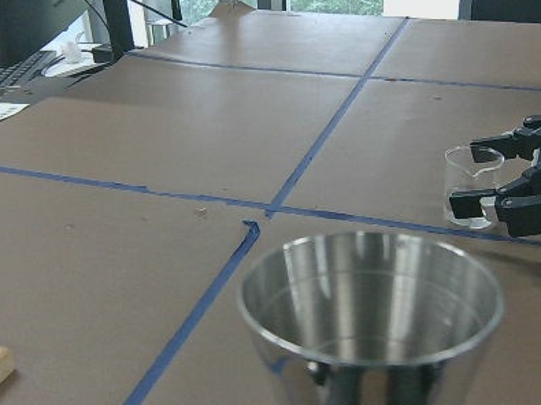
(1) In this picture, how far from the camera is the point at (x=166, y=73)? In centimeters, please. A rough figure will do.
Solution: 96 centimeters.
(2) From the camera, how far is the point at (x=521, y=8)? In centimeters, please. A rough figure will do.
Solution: The depth is 177 centimeters.
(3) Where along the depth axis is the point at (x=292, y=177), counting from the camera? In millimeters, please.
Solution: The point at (x=292, y=177) sits about 643 millimeters away.
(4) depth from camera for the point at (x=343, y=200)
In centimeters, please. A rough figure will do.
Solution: Around 60 centimeters.
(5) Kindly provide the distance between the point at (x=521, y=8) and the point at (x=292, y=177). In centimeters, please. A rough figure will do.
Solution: roughly 143 centimeters
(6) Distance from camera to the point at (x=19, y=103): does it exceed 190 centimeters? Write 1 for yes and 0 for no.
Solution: 0
